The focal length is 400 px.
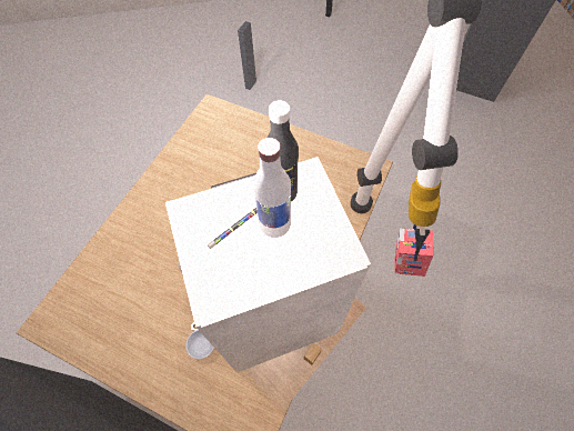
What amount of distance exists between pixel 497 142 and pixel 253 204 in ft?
6.831

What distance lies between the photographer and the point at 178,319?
47.59 inches

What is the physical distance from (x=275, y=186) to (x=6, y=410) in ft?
2.116

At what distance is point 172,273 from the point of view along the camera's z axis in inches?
50.33

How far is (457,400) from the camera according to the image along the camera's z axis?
1671 millimetres

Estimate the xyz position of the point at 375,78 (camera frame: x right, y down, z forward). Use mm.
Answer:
(588, -905, 2593)

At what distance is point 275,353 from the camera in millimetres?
1099

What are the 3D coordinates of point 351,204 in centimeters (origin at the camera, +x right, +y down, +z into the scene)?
(22.4, -3.6, 137.1)

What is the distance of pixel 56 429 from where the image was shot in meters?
0.780

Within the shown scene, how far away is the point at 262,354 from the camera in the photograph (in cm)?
104.5

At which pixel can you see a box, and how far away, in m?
(409, 253), 0.908 m

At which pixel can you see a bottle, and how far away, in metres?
[272,191], 0.604 metres

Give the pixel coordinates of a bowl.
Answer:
(198,346)

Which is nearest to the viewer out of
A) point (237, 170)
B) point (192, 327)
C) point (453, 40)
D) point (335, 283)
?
point (453, 40)

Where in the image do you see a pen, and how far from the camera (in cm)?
(232,229), 73.4 cm

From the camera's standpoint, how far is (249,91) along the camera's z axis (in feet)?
8.343

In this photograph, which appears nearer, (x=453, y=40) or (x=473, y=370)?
(x=453, y=40)

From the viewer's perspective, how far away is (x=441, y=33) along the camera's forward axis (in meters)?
0.633

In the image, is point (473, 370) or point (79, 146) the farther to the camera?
point (79, 146)

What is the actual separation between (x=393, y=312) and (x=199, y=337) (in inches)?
40.09

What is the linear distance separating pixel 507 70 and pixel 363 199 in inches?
63.46
